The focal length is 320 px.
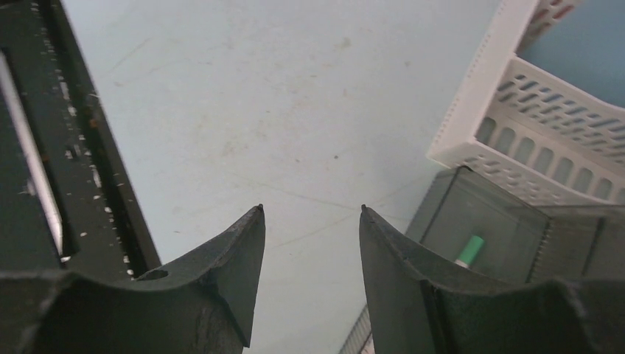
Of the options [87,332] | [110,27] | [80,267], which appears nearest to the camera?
[87,332]

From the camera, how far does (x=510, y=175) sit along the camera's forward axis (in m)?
0.273

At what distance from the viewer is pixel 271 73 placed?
0.342 metres

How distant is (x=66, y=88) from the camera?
1.090 ft

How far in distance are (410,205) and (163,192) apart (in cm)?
25.8

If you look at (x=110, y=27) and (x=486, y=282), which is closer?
(x=486, y=282)

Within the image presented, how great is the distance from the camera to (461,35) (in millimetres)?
354

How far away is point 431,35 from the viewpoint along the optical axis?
0.352 m

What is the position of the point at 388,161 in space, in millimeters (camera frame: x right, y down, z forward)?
(78, -16, 338)

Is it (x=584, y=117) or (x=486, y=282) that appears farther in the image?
(x=584, y=117)

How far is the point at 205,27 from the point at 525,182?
352 mm

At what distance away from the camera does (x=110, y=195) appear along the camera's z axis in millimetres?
324

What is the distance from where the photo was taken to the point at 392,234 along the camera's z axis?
4.22 inches

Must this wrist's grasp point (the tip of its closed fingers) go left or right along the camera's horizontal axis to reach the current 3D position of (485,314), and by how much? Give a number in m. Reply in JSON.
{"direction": "right", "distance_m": 0.027}

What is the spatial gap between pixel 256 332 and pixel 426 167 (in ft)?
0.800

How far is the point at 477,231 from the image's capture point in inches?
13.11

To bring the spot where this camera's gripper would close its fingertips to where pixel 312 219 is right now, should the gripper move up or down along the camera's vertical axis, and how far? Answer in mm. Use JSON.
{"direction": "down", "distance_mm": 27}

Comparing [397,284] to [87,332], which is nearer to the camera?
[87,332]

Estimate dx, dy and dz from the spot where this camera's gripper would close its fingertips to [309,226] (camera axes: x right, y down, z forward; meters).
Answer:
(-0.005, 0.034, 0.180)

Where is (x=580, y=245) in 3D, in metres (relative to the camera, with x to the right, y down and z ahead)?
(0.199, 0.052, 0.236)

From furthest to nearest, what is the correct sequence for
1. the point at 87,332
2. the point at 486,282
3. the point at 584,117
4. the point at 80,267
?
the point at 80,267 > the point at 584,117 > the point at 486,282 > the point at 87,332

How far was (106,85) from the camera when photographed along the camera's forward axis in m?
0.335

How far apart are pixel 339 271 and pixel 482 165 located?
6.67 inches

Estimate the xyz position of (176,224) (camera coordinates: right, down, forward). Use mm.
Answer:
(-142, 49, 324)

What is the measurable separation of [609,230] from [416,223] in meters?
0.142

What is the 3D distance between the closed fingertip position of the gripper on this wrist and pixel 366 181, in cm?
19.4

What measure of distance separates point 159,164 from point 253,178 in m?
0.099
